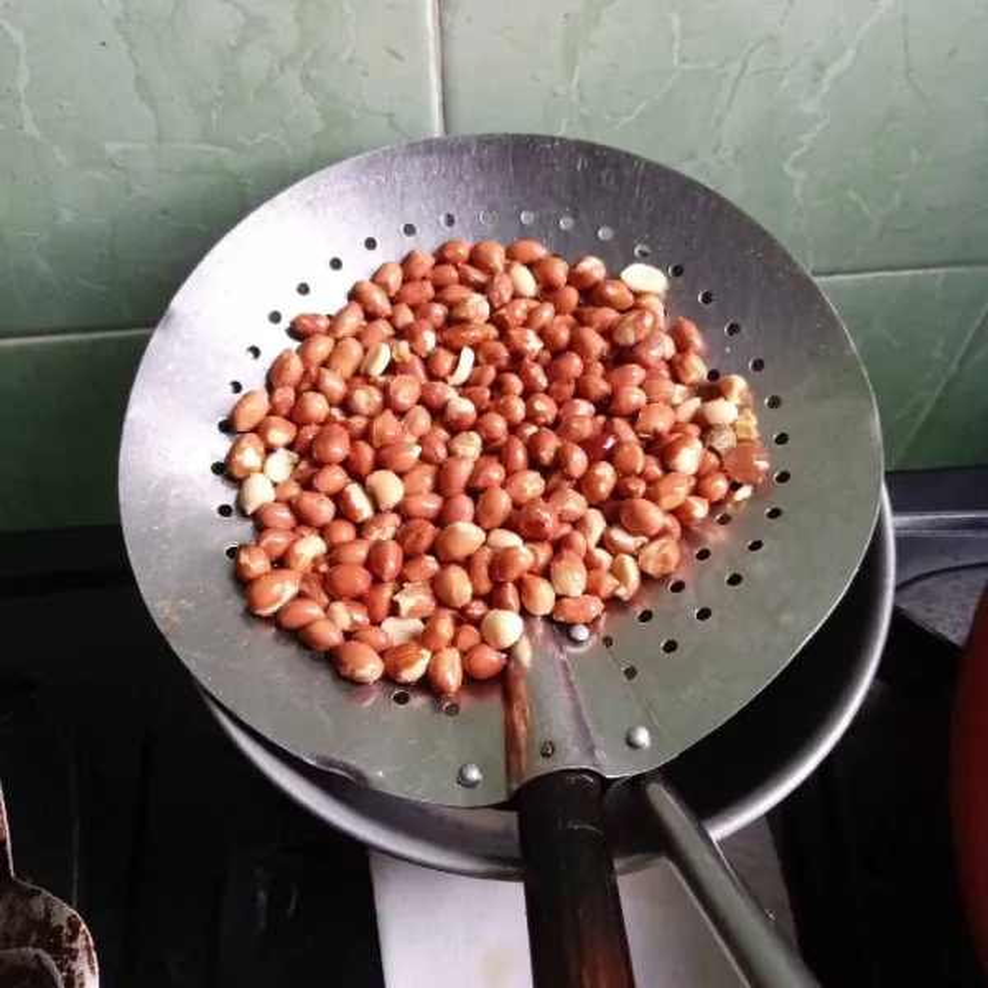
point-to-point distance the pile of peanuts at (478, 458)–point (606, 272): 73 mm
the pile of peanuts at (478, 458) distance to camera: 509 mm
viewer distance to point (53, 820): 533 mm
point (369, 78) ↔ point (53, 820) distance: 256 mm
camera-to-point (629, 201) distance: 518 mm
depth of point (606, 272): 524 mm
measured depth of point (369, 78): 499 mm
